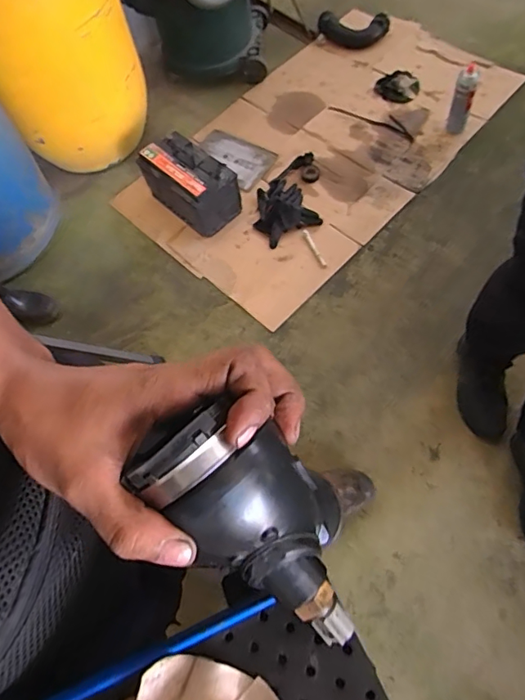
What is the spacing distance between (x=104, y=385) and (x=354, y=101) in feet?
6.081

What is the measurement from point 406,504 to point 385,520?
0.235 ft

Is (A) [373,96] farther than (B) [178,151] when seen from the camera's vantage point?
Yes

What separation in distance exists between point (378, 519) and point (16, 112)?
1.535m

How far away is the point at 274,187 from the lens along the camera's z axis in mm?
1622

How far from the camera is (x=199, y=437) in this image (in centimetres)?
22.9

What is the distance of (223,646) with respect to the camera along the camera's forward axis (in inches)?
10.67

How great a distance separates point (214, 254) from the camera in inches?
61.28

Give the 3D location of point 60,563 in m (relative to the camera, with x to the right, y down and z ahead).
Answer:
(-0.118, 0.124, 0.287)

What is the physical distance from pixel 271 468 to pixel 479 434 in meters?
1.163

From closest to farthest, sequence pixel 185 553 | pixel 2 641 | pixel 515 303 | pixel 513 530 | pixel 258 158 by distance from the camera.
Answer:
pixel 185 553 → pixel 2 641 → pixel 515 303 → pixel 513 530 → pixel 258 158

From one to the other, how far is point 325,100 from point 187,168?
0.694 m

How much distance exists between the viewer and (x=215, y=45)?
1777 mm

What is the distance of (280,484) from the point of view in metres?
0.258

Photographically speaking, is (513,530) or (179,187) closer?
(513,530)

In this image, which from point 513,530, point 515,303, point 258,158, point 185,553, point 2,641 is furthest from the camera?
point 258,158

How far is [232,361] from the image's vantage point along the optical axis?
0.237 m

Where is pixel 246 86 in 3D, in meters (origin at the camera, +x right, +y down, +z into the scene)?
(-0.059, -0.976, 1.828)

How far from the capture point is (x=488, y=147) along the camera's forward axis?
5.525 feet

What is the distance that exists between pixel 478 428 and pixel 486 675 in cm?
54.3

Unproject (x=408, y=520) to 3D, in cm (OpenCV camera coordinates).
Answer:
(35.9, 41.9, 121.3)

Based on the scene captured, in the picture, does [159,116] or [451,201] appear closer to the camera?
[451,201]

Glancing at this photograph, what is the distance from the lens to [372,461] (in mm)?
1281
